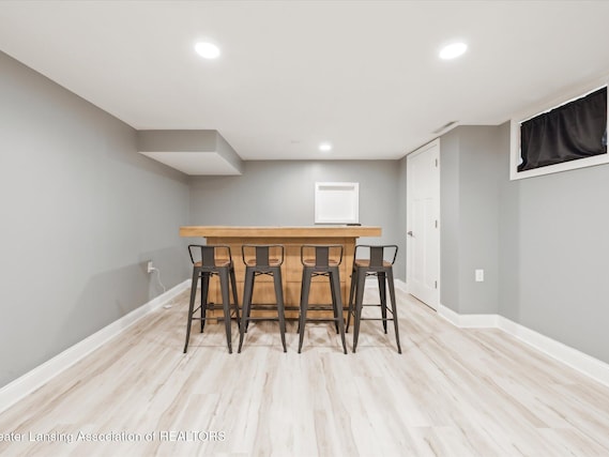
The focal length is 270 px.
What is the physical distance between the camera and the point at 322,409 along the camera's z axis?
5.73 ft

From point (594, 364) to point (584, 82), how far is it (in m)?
2.16

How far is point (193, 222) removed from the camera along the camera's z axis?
16.0ft

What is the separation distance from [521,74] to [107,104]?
3.47 metres

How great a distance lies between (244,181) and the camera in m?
4.90

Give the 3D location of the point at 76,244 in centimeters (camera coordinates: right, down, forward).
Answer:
(-197, 14, 224)

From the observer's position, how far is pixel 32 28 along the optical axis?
1.44 m

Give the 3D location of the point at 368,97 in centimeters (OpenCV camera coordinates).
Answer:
(56, -114, 241)

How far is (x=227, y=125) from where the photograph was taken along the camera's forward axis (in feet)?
10.1

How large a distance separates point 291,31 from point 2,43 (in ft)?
5.76

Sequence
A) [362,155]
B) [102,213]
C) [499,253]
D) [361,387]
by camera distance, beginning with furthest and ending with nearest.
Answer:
[362,155] → [499,253] → [102,213] → [361,387]

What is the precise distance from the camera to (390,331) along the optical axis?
2.99 meters

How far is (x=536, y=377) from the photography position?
7.17 feet

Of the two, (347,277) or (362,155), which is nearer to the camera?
(347,277)

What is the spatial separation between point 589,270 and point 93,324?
4.20 m

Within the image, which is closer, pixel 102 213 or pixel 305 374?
pixel 305 374

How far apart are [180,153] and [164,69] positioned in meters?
1.50

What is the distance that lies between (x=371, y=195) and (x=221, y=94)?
3.34 metres

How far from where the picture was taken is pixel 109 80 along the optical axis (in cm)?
203

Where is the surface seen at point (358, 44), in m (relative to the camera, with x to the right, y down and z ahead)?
(0.32, -1.11, 1.66)

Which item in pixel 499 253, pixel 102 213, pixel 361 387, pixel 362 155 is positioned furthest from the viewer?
pixel 362 155

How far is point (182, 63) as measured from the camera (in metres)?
1.83

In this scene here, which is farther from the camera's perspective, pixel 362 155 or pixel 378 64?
pixel 362 155
